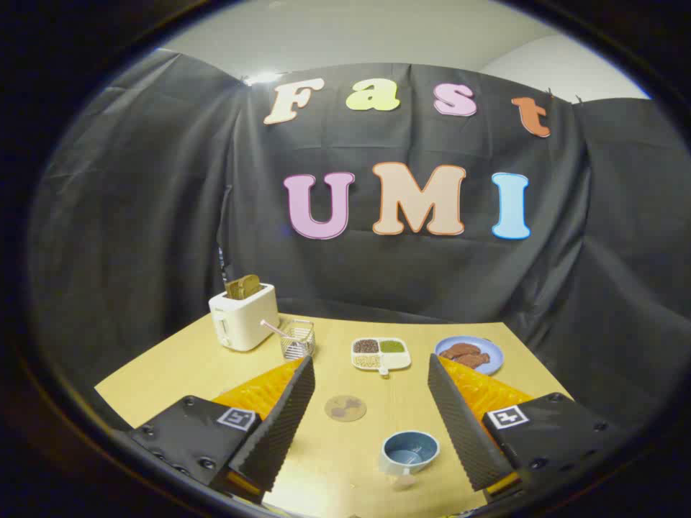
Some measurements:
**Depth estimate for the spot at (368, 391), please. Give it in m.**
0.409 m, roughly.

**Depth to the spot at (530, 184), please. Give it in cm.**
That's 61.8 cm.

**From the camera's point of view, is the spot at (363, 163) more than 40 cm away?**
yes

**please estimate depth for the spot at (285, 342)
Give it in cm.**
That's 51.6 cm.

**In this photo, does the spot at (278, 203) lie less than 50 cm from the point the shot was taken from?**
no

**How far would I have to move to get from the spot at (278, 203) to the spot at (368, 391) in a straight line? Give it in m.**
Around 0.758 m, point to point.

